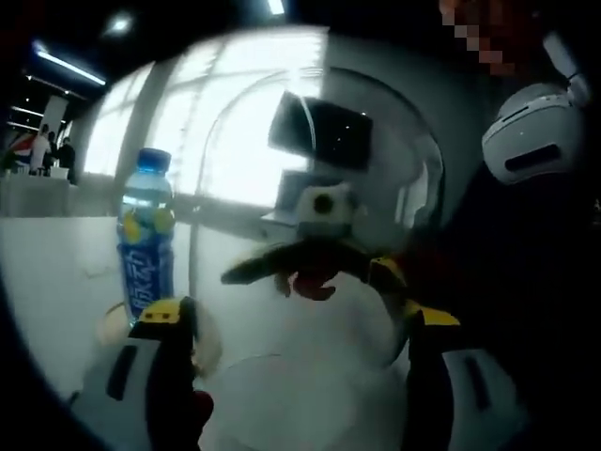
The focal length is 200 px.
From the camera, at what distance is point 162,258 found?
0.16 metres

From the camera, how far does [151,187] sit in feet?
0.48

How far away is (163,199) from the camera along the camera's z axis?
15.8 cm

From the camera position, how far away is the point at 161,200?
6.08 inches

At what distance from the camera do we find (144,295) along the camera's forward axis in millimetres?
141

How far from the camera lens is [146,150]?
0.14 meters

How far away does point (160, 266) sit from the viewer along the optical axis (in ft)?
0.51

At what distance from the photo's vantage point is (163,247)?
160 mm
